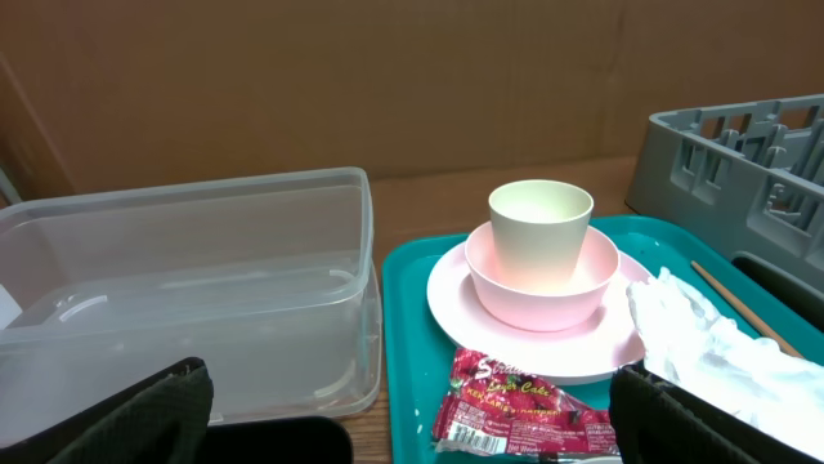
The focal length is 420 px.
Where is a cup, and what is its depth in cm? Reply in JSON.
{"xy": [538, 208], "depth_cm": 34.3}
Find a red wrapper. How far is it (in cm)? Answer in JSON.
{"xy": [507, 414], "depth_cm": 25.6}
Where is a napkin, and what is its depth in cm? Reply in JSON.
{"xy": [734, 369], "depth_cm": 23.2}
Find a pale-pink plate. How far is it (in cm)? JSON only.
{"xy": [576, 355], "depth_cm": 29.6}
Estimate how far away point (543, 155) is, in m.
0.619
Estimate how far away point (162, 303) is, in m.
0.390
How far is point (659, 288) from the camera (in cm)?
27.6
